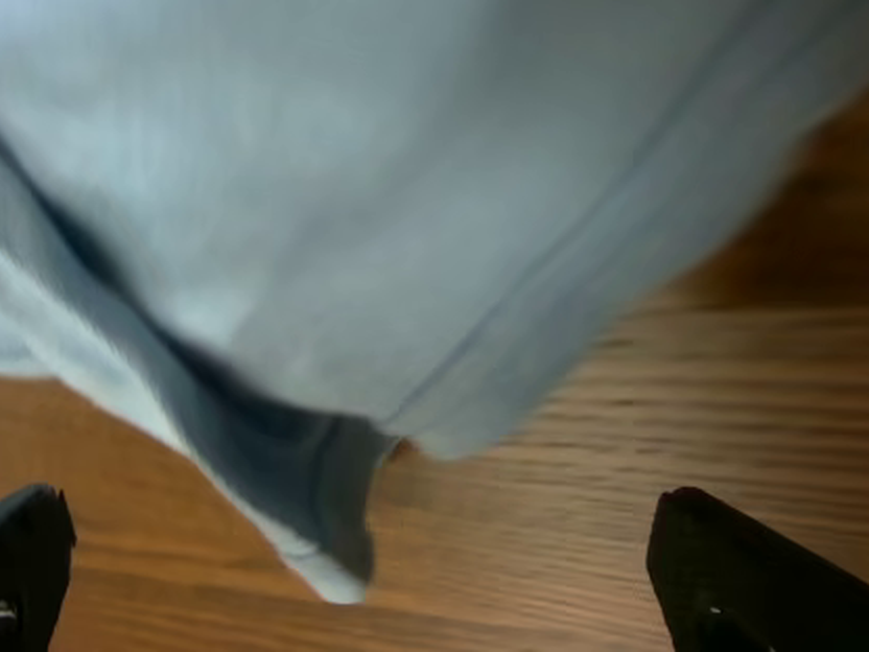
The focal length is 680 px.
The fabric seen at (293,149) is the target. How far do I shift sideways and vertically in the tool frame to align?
0.5in left; 1.6in up
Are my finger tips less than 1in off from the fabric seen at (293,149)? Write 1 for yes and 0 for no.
0
